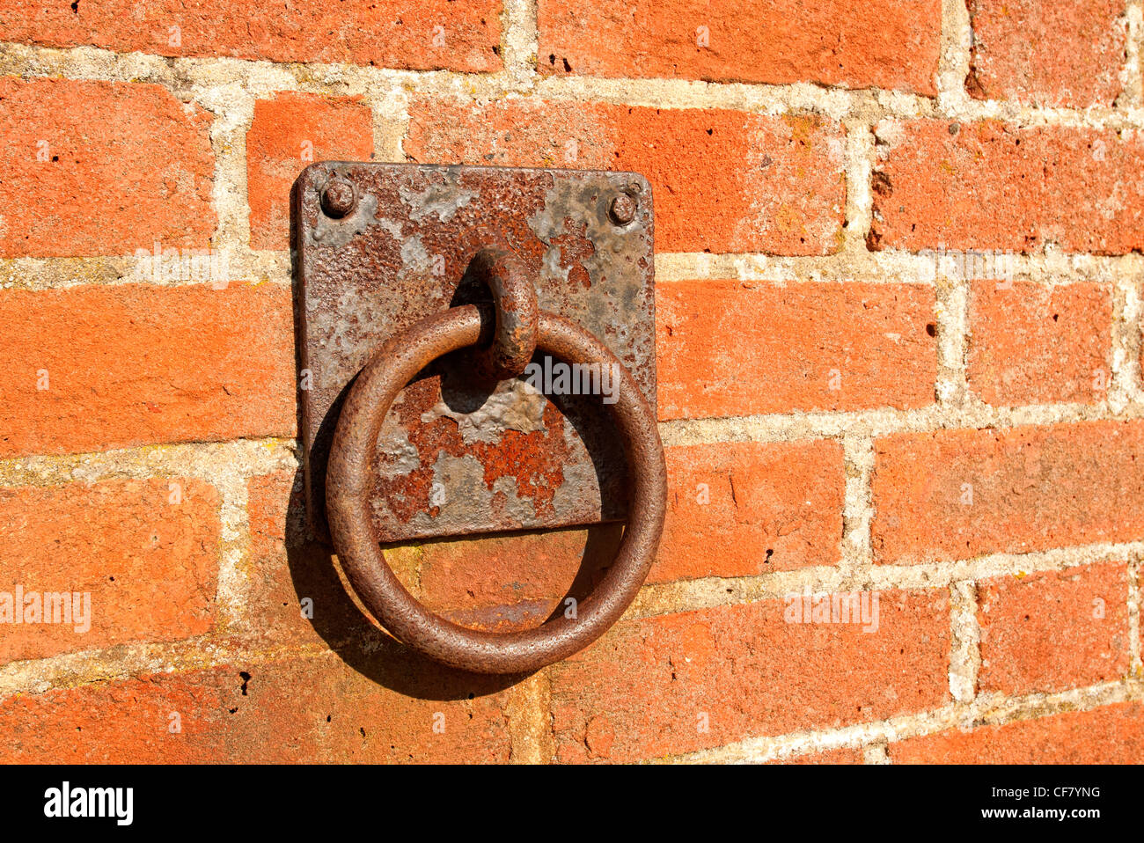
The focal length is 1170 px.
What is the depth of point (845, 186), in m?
0.57
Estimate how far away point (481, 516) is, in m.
0.51
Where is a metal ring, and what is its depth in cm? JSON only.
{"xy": [361, 487], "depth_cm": 45.8}
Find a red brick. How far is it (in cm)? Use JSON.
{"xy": [673, 156], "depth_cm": 53.9}
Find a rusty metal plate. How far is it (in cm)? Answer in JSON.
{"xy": [446, 405], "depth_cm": 50.0}
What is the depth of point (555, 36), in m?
0.52
